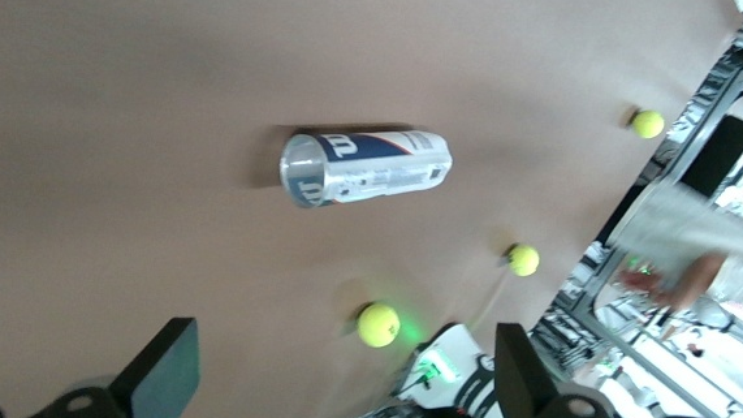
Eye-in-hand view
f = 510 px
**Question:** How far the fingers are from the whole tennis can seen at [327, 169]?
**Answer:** 33 centimeters.

